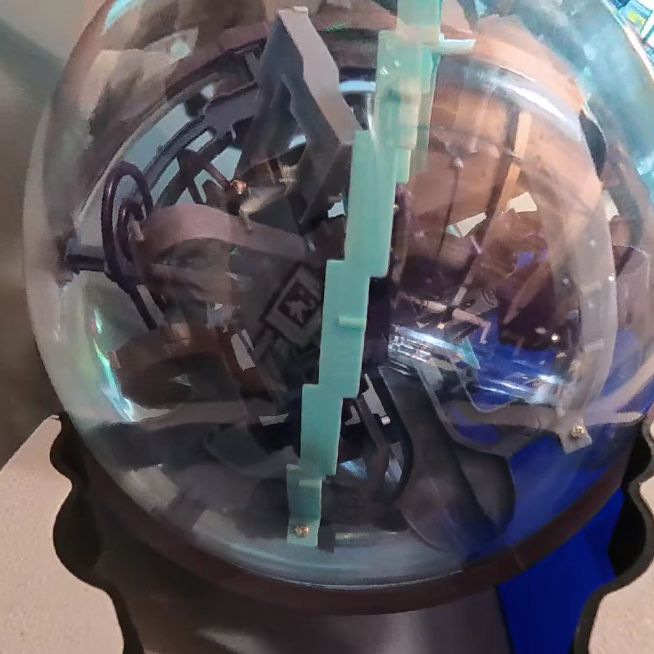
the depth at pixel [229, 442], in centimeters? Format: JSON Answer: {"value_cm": 10.5}
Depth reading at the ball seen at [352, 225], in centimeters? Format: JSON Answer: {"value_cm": 9.2}
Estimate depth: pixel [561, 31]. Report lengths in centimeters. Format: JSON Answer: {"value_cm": 11.3}
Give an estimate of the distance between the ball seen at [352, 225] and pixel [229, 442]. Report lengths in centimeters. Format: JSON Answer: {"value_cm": 4.5}
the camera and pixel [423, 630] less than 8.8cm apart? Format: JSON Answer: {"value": false}
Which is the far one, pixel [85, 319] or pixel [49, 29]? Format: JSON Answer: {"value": "pixel [49, 29]"}
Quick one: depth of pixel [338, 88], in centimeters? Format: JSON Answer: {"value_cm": 10.5}
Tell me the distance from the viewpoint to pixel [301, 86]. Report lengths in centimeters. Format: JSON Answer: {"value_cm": 10.7}
